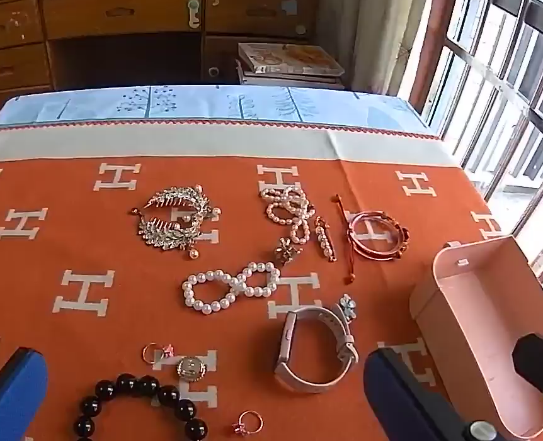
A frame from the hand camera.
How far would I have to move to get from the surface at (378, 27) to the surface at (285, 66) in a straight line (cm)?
It's about 26.4 centimeters.
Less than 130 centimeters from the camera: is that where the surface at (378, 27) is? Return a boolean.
True
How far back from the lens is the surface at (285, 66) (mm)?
It's about 901 millimeters away.
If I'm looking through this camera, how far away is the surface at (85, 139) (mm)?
It's about 429 millimeters away.
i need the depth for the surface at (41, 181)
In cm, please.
Maybe 36.9 centimeters.
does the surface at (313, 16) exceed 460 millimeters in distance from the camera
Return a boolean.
True
